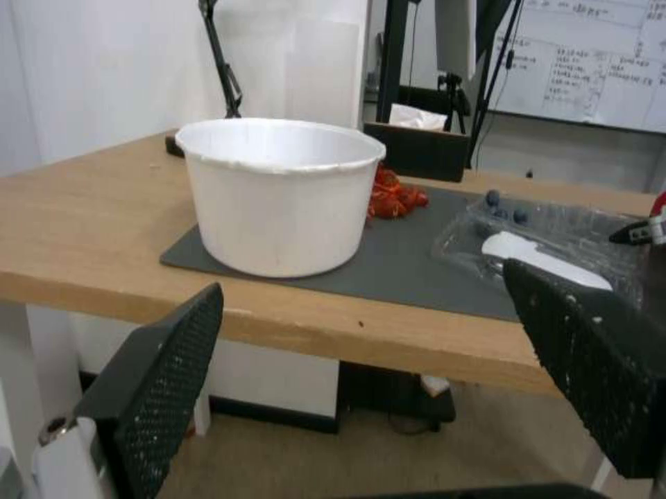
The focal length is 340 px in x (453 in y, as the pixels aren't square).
Operator: For my depth test, please say which of the surface at (x=284, y=424) and the surface at (x=82, y=199) is the farther object.
Robot: surface at (x=284, y=424)
Operator: please estimate depth for the surface at (x=499, y=254)
In metres, please. Leave out the unit.
Robot: 0.382
Operator: What distance is the surface at (x=591, y=128) from the camera at in metres? Leave out the unit.
Robot: 2.698
Operator: Depth of the surface at (x=99, y=337) from the viewer in metres? Leave out the unit.
Robot: 1.182
Operator: Estimate the camera's range to the surface at (x=46, y=156). In metres, please. Leave out the unit.
Robot: 0.981
Operator: Between the surface at (x=591, y=128) and the surface at (x=284, y=424), what's the distance in metres? Leave out the unit.
Robot: 2.968
Operator: How far is the surface at (x=108, y=145) from where the picture was taken in metres? Leave out the unit.
Robot: 0.955
Operator: What is the distance between the surface at (x=46, y=156) and the surface at (x=82, y=199), measured point to point in metres? Leave out the unit.
Robot: 0.736
